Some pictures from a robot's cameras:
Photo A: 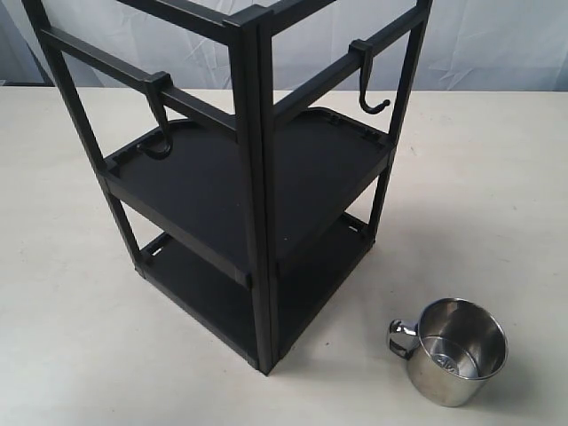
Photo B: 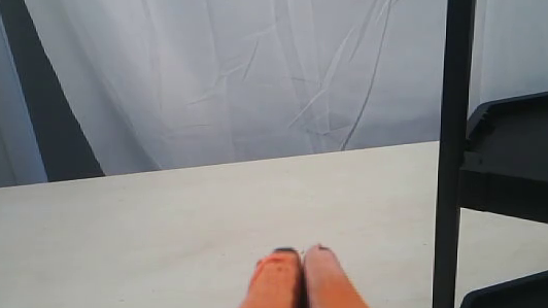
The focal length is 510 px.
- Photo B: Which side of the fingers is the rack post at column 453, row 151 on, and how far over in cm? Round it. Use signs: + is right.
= 8
